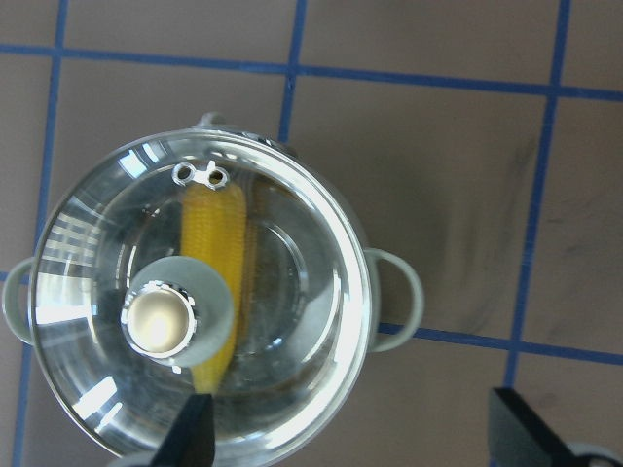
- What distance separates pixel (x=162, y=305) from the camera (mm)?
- Roughly 244mm.
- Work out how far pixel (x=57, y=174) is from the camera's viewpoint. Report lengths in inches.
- It's 17.6in away.
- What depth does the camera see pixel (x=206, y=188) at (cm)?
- That's 32.4cm.
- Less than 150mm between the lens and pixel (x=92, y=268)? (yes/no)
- No
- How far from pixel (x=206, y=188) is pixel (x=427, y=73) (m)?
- Best guess: 0.227m.
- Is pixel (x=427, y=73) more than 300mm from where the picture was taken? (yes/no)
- Yes
